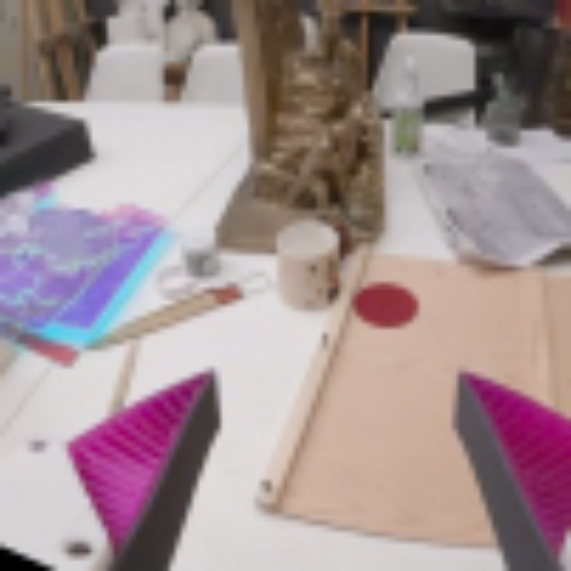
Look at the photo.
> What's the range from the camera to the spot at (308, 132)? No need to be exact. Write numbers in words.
Thirty-three inches
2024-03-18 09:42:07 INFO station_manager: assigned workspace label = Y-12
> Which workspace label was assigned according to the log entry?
Y-12
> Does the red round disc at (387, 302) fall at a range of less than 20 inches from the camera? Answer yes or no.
No
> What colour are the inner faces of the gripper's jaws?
Magenta
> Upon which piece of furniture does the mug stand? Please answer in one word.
Table
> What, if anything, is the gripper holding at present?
The gripper is not holding anything.
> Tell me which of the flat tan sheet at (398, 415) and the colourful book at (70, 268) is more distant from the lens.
The colourful book
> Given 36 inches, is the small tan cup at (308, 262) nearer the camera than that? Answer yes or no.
Yes
